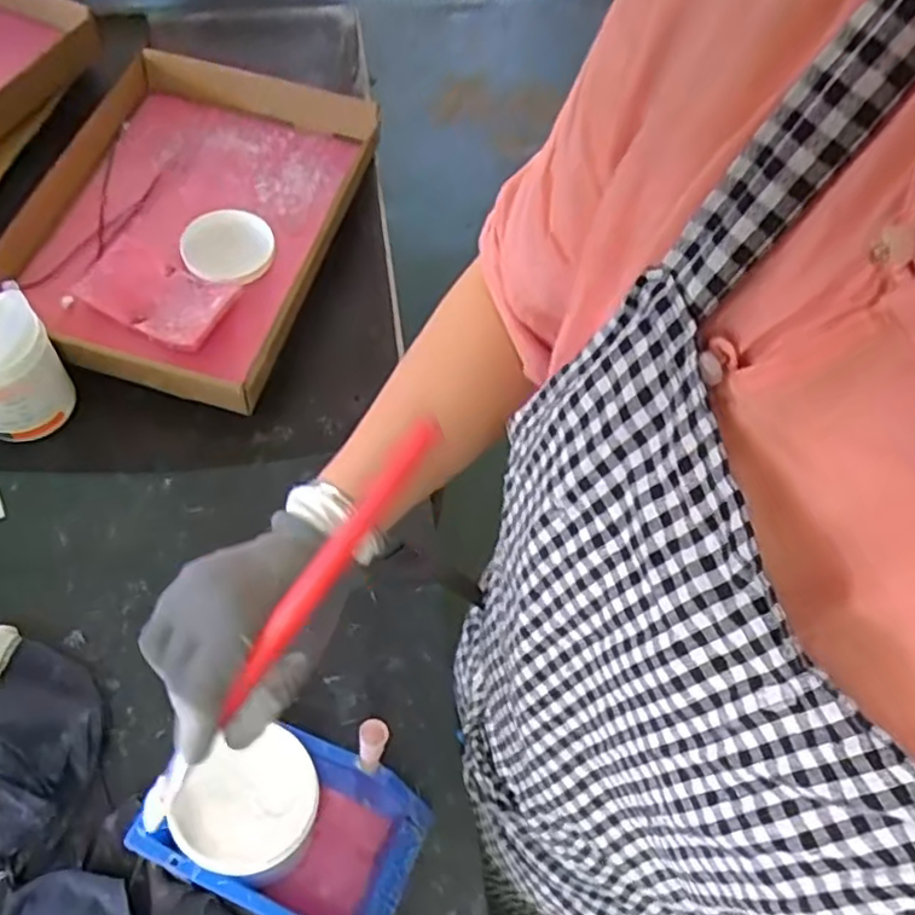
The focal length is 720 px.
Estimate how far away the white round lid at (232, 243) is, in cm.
76.5
